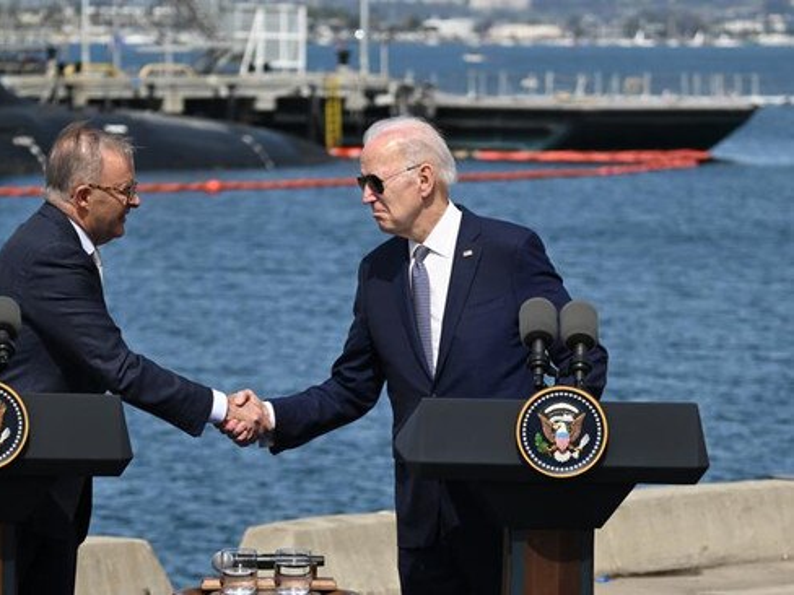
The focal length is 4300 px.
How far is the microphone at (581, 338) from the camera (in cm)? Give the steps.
Edges: (579, 300), (579, 386)
True size parallel to the image plane ≈ 22.2 cm
Size in pixels = 386 - 300 = 86 px
Distance = focal length * true size / size in pixels = 4300 * 22.2 / 86 = 1110.0 cm
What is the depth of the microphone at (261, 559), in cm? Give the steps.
Edges: (211, 561), (325, 558)
True size parallel to the image plane ≈ 32.7 cm
Size in pixels = sqrt((325 - 211)^2 + (561 - 558)^2) = 114 px
Distance = focal length * true size / size in pixels = 4300 * 32.7 / 114 = 1233.4 cm
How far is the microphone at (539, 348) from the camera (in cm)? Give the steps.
Edges: (538, 297), (538, 390)
True size parallel to the image plane ≈ 24.0 cm
Size in pixels = 390 - 297 = 93 px
Distance = focal length * true size / size in pixels = 4300 * 24.0 / 93 = 1109.7 cm
